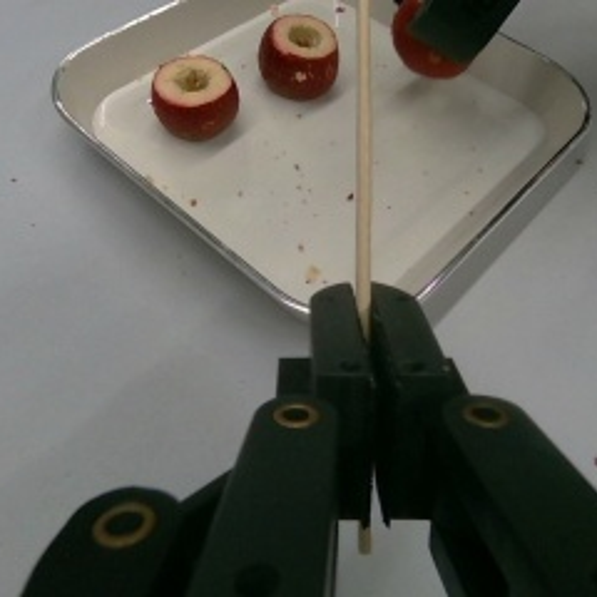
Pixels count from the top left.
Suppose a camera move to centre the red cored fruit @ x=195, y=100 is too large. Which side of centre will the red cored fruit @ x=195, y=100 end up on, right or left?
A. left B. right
B
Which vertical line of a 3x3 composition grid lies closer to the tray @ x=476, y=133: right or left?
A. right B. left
A
